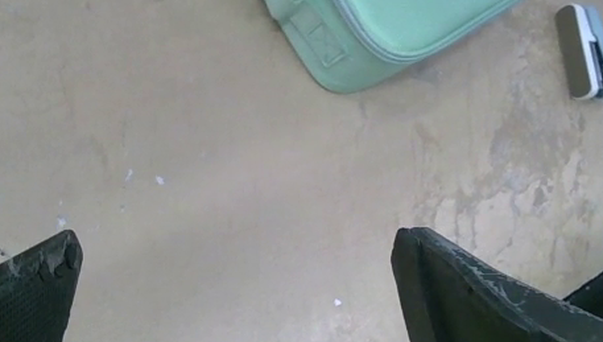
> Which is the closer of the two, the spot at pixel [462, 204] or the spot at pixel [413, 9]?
the spot at pixel [413, 9]
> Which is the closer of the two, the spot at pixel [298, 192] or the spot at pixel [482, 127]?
the spot at pixel [298, 192]
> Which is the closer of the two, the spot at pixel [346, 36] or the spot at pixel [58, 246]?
the spot at pixel [58, 246]
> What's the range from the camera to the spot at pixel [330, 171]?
~464 millimeters
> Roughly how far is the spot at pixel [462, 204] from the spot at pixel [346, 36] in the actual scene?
~203 millimeters
